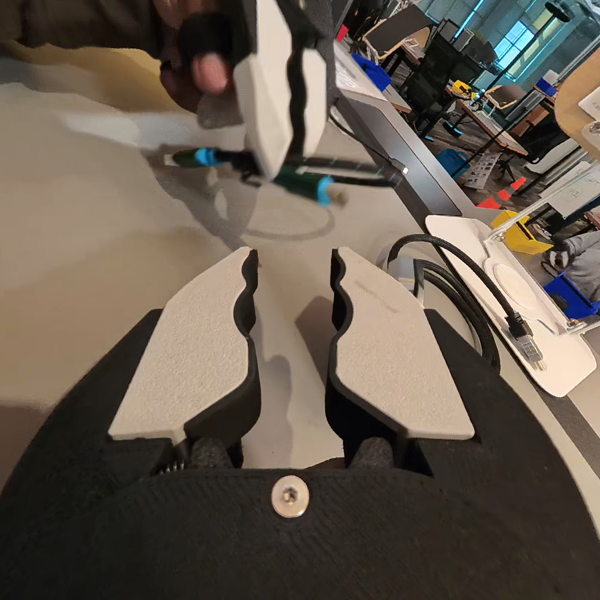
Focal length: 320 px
distance camera to the connector @ 525,334 - 313 mm
range the point at 17,34 to the connector @ 525,334 - 453 mm
distance from camera to the point at 314,417 - 187 mm
viewer distance to the point at 100,179 - 198 mm
range to the point at 197,29 - 153 mm
